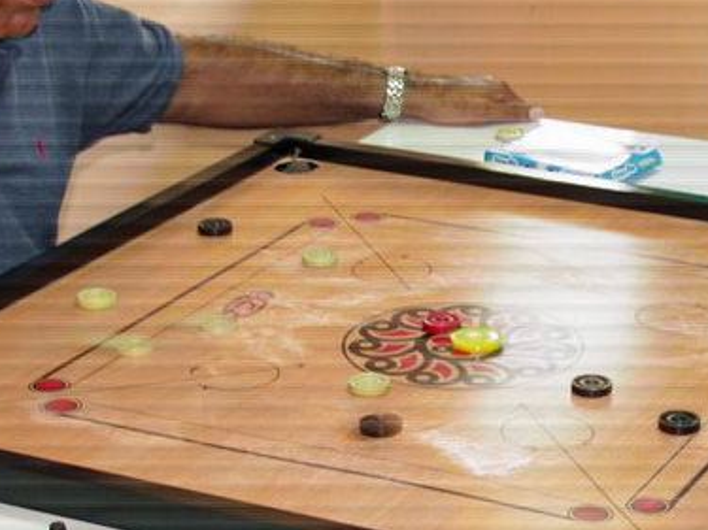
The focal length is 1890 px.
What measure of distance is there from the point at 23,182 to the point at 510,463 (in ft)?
3.10

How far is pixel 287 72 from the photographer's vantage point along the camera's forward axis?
2747 mm

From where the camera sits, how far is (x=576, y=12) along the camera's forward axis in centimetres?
409

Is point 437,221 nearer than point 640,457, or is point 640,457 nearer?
point 640,457

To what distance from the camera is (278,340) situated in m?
2.06

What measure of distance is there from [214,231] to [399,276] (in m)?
0.27

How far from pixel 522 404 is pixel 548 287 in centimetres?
31

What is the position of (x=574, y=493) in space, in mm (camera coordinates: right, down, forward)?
(201, 208, 1714)

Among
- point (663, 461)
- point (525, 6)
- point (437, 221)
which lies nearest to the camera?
point (663, 461)

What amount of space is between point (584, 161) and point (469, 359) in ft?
2.07

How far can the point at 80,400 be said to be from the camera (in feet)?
6.34

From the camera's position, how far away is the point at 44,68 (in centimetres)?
256

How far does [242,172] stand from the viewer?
8.50 ft

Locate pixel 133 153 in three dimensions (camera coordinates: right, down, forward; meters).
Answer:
(-0.44, -0.22, 3.79)

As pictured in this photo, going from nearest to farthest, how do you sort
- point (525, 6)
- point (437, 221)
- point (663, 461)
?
point (663, 461), point (437, 221), point (525, 6)

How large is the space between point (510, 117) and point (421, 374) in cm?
91

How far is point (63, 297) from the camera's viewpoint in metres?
2.19

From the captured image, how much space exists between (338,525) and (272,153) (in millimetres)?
1078

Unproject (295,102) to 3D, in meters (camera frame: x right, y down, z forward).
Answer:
(-0.08, -0.23, 2.74)

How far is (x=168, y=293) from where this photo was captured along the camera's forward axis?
7.21 ft

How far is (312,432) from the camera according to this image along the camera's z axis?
1848 mm

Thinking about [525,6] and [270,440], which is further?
[525,6]

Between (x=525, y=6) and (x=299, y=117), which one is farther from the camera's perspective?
(x=525, y=6)
